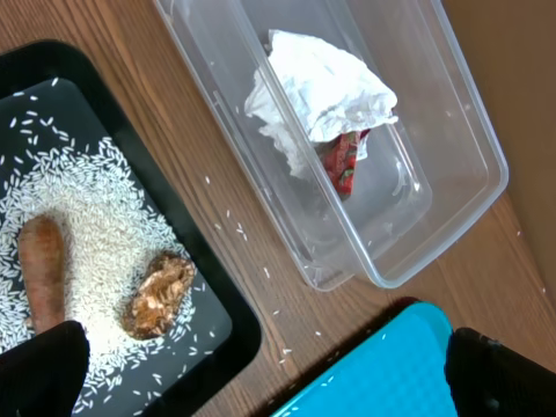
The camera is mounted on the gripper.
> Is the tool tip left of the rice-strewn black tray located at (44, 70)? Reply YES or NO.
NO
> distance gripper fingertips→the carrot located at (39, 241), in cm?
The Euclidean distance from the gripper fingertips to the carrot located at (39, 241) is 21.1 centimetres.
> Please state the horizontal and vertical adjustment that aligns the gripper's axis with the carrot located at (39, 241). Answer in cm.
The sideways and vertical offset from the gripper's axis to the carrot located at (39, 241) is 14.9 centimetres left and 5.4 centimetres down.
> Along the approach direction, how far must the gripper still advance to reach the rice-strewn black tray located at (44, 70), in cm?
Projected onto the approach axis, the distance from the fingertips to the rice-strewn black tray located at (44, 70) comes to 21.2 centimetres.
